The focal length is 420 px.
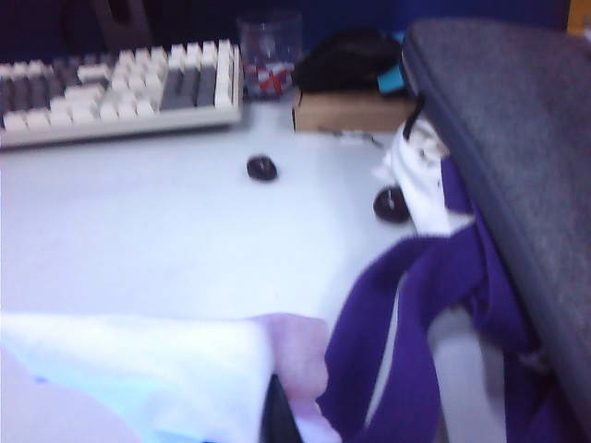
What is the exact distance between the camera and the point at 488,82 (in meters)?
0.294

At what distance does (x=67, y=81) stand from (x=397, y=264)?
1.429ft

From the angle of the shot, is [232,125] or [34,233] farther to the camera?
[232,125]

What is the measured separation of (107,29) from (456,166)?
491mm

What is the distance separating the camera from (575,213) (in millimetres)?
210

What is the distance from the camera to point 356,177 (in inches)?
15.36

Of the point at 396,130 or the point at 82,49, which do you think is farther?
the point at 82,49

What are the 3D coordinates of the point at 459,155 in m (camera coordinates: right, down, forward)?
(0.098, -0.040, 0.260)

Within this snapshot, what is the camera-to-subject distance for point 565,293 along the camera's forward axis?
0.591 ft

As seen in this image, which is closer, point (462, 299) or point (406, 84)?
point (462, 299)

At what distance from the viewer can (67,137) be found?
1.460ft

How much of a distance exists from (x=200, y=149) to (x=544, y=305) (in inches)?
14.07

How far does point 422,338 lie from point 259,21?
476 mm

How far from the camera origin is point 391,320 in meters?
0.260

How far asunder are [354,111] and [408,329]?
29.2cm

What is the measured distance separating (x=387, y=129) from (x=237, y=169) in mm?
168

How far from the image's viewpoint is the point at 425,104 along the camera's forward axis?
310mm

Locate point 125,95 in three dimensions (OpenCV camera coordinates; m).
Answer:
(-0.193, -0.137, 0.465)

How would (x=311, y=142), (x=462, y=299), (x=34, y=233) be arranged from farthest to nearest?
1. (x=311, y=142)
2. (x=34, y=233)
3. (x=462, y=299)

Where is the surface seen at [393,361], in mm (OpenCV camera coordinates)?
(43, 65, 195)

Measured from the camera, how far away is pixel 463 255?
0.243 metres

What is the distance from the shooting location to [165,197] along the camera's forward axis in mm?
380

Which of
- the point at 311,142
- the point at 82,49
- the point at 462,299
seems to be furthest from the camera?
the point at 82,49
